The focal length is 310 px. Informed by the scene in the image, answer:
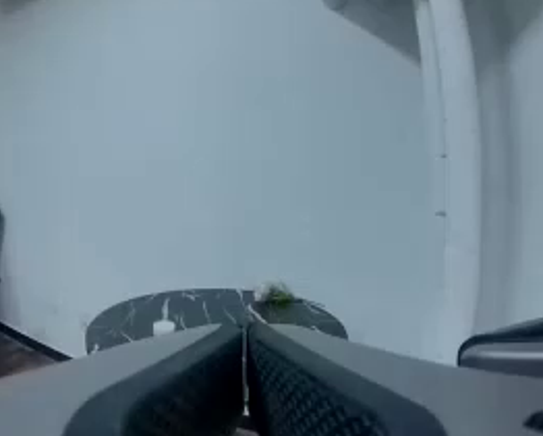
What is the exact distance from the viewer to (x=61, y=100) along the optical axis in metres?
1.790

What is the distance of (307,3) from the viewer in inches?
54.19

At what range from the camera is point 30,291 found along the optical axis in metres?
1.973

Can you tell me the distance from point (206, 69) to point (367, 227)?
114.6 cm

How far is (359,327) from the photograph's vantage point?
4.657 feet

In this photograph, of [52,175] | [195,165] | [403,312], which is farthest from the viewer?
[52,175]

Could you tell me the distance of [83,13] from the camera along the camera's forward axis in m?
1.724

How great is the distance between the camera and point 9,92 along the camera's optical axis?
1947mm

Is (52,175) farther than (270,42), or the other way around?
(52,175)

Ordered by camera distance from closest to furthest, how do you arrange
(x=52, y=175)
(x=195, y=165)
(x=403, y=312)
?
(x=403, y=312)
(x=195, y=165)
(x=52, y=175)

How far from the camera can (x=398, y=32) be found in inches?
50.96

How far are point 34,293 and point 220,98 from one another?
197.1cm

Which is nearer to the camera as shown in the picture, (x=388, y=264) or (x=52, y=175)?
(x=388, y=264)

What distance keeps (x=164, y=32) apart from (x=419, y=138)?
4.954ft

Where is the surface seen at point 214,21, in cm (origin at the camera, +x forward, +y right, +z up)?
(149.5, -30.5, 107.5)

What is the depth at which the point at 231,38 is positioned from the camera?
1478mm

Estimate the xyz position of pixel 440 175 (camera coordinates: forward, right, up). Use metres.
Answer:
(0.963, 0.555, 0.128)

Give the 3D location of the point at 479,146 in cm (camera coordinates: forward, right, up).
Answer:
(74.8, 56.0, 17.6)

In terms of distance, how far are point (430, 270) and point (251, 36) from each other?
4.698ft

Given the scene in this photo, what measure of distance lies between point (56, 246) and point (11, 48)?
183.2 cm

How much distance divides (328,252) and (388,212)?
321 millimetres

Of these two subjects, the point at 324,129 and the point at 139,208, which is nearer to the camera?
the point at 324,129

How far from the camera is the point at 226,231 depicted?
153.8cm
